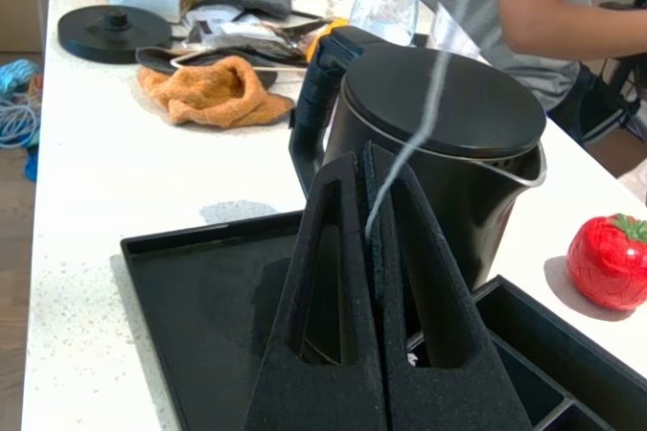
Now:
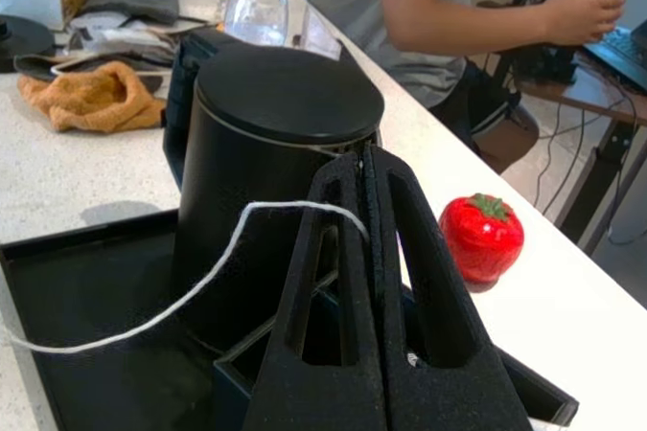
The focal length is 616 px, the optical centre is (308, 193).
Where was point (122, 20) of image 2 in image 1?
[236, 14]
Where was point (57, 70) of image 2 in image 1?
[176, 63]
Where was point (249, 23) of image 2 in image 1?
[373, 20]
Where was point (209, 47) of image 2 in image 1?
[352, 46]
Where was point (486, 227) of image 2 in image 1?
[630, 251]
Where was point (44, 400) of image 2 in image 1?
[167, 403]
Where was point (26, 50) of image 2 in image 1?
[145, 41]
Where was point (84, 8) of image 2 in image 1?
[199, 0]
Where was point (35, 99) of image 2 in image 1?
[155, 91]
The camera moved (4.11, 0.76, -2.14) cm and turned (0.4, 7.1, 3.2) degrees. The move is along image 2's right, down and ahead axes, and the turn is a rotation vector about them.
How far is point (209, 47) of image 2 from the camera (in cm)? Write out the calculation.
In image 1: (352, 46)
Lens distortion: small
Corrected for the turn = (352, 46) rotated by (-0.4, -7.1, -3.2) degrees = (267, 50)
Disparity in x = 267 - 209 = 58 px
Pixels from centre = 267 - 308 = -41 px
Depth = (focal length * move right - pixels from centre * move ahead) / disparity = (616 * 4.11 - (-41) * (-2.14)) / 58 = (2531.76 - 87.74) / 58 = 2444.02 / 58 = 42.1 cm
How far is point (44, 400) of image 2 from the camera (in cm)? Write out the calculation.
In image 1: (167, 403)
Lens distortion: small
Corrected for the turn = (167, 403) rotated by (-0.4, -7.1, -3.2) degrees = (96, 426)
Disparity in x = 96 - 44 = 52 px
Pixels from centre = 96 - 308 = -212 px
Depth = (focal length * move right - pixels from centre * move ahead) / disparity = (616 * 4.11 - (-212) * (-2.14)) / 52 = (2531.76 - 453.68) / 52 = 2078.08 / 52 = 40.0 cm
